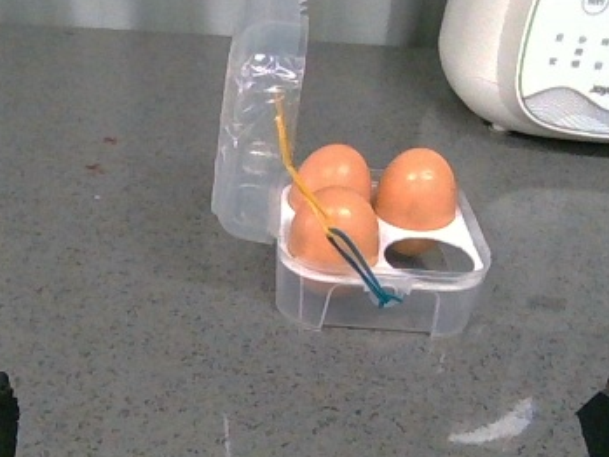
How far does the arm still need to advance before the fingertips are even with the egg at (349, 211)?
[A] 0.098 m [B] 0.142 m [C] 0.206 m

[C] 0.206 m

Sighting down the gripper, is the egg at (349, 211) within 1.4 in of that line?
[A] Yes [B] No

[B] No

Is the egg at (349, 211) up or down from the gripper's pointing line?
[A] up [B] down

[B] down

